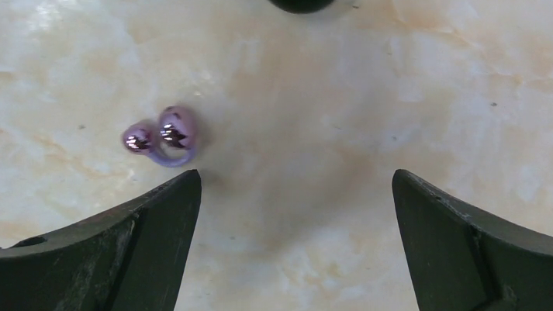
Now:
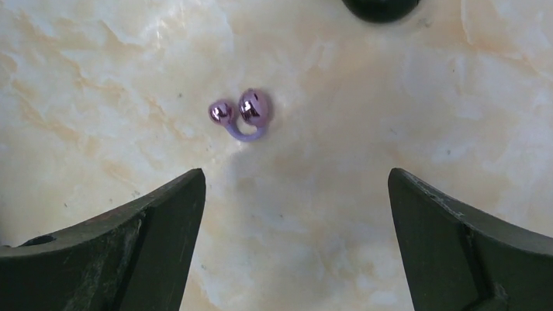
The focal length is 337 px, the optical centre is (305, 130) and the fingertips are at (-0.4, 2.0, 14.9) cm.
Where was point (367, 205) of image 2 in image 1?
[323, 208]
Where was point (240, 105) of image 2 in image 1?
[161, 129]
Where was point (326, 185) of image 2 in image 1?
[276, 197]
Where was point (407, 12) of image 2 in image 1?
out of view
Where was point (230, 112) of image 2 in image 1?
[150, 137]
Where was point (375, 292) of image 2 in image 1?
[342, 289]
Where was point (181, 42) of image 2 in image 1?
[68, 61]
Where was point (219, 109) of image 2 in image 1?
[135, 137]
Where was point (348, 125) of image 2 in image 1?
[289, 128]
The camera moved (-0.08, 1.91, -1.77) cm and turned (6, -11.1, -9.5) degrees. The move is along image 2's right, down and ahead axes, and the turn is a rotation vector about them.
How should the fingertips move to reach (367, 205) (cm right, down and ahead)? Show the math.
Same point in image 1: (323, 208)
Lens distortion: small
With the camera's turn undone = (323, 208) rotated by (-6, 11.1, 9.5) degrees = (374, 256)
Shift in y = 256 - 205 = 51 px
Pixels from centre = 256 - 130 = 126 px
Depth = (focal length * move down - pixels from centre * move ahead) / shift = (337 * 1.91 - 126 * (-1.77)) / 51 = (643.67 - (-223.02)) / 51 = 866.69 / 51 = 17.0 cm
Right of the camera = (x - centre x) * depth / focal length = (367 - 305) * 17.0 / 337 = 3.1 cm
Down from the camera = (y - centre y) * depth / focal length = (205 - 130) * 17.0 / 337 = 3.8 cm
From the fingertips = (right, down, depth) - fingertips = (3.1, 3.8, 17.0) - (-0.4, 2.0, 14.9) = (3.5, 1.8, 2.1) cm
Between the fingers? no
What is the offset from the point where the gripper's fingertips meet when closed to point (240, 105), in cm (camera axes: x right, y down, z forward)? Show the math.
Same point in image 1: (161, 129)
Lens distortion: small
With the camera's turn undone = (161, 129) rotated by (-6, 11.1, 9.5) degrees = (232, 146)
Shift in y = 146 - 105 = 41 px
Pixels from centre = 146 - 130 = 16 px
Depth = (focal length * move down - pixels from centre * move ahead) / shift = (337 * 1.91 - 16 * (-1.77)) / 41 = (643.67 - (-28.32)) / 41 = 671.99 / 41 = 16.4 cm
Right of the camera = (x - centre x) * depth / focal length = (240 - 305) * 16.4 / 337 = -3.2 cm
Down from the camera = (y - centre y) * depth / focal length = (105 - 130) * 16.4 / 337 = -1.2 cm
From the fingertips = (right, down, depth) - fingertips = (-3.2, -1.2, 16.4) - (-0.4, 2.0, 14.9) = (-2.8, -3.2, 1.5) cm
Between the fingers? no
